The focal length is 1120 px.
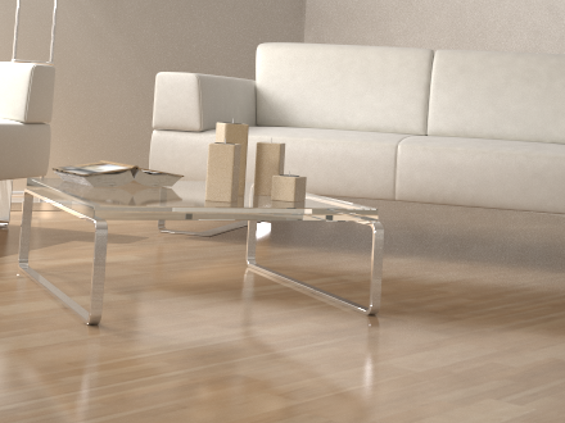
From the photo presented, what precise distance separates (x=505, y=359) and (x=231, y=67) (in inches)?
165

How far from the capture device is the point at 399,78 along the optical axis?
14.4 feet

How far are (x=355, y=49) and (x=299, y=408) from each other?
8.97 feet

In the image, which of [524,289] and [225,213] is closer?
[225,213]

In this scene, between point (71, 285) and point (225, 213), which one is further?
point (71, 285)

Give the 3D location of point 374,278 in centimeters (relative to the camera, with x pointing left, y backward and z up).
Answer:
(-22, -274, -16)

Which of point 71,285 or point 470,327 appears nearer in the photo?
point 470,327

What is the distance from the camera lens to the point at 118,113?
577 cm

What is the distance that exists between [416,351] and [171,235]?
1.85 meters

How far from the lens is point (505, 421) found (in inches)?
75.3

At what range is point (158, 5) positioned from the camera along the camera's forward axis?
5.87 meters

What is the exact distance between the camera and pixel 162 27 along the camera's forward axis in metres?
5.91

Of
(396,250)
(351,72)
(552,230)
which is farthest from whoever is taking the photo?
(552,230)

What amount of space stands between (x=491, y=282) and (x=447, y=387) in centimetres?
132

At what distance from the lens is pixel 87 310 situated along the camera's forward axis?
265cm

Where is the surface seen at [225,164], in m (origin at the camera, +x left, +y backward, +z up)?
(0.14, -2.72, 0.11)

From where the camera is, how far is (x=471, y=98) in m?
4.29

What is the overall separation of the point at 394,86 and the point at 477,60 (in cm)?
34

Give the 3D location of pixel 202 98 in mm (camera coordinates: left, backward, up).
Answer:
(282, -3956, 396)

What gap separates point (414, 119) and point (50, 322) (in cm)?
217

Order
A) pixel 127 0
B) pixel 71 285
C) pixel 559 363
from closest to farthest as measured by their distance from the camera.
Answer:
pixel 559 363 → pixel 71 285 → pixel 127 0

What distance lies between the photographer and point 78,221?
4397mm

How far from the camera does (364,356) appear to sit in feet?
7.64
